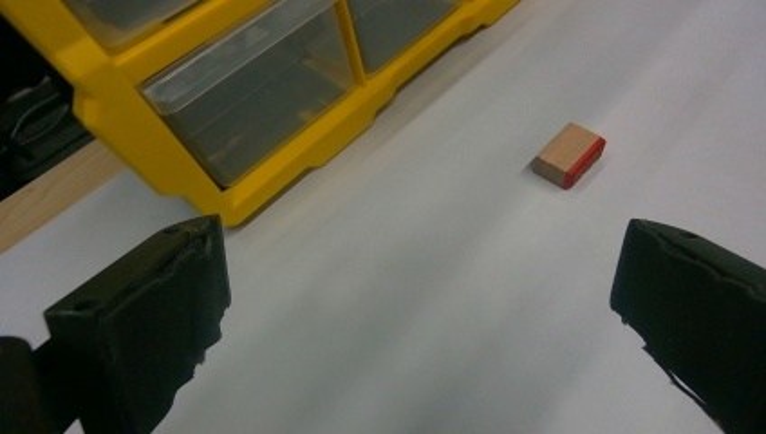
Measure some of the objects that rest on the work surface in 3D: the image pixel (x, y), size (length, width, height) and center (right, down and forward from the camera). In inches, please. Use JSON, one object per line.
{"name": "small wooden block", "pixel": [575, 149], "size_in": [1.5, 1.0, 0.6], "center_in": [4.3, -1.3, 9.2]}

